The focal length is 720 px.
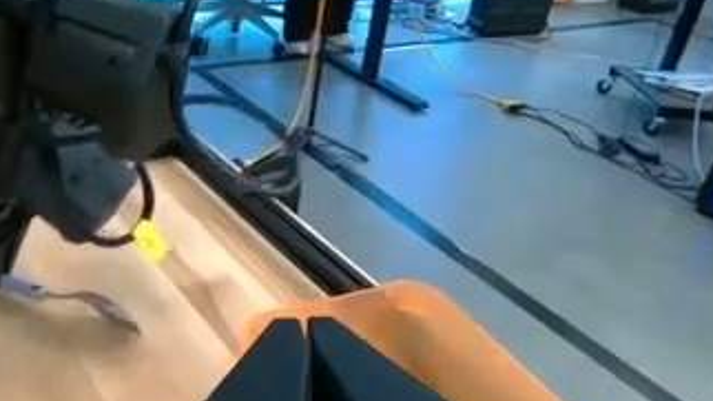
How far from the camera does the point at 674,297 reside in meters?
2.32

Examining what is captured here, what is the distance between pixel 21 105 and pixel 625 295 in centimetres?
217.8

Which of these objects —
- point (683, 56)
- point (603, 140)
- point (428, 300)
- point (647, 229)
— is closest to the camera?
point (428, 300)

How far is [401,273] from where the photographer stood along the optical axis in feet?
7.14

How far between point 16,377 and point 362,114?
2.85 m

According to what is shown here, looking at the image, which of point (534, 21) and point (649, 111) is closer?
point (649, 111)

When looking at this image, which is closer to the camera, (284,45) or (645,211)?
(645,211)

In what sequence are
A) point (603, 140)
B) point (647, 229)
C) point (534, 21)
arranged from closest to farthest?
1. point (647, 229)
2. point (603, 140)
3. point (534, 21)

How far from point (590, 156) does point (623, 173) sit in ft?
0.54

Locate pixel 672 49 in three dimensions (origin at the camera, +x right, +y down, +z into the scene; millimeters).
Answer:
(1505, -728, 3797)

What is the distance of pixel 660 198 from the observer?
2.93 metres

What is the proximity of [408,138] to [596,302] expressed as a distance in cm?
111.4

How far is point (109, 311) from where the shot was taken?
45.9 centimetres

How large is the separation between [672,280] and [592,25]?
3.16 m

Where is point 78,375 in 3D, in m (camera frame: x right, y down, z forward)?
(-0.166, 0.105, 0.408)

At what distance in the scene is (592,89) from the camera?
3.97 meters

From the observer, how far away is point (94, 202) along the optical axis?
385 millimetres

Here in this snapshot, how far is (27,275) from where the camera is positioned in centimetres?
47.8

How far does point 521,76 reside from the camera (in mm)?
3992

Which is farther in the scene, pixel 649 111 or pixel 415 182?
pixel 649 111

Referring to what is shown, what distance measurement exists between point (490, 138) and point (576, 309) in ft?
3.86

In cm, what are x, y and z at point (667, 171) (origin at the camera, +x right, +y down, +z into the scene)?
(123.0, -11.2, 312.9)

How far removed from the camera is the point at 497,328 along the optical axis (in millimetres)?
2018
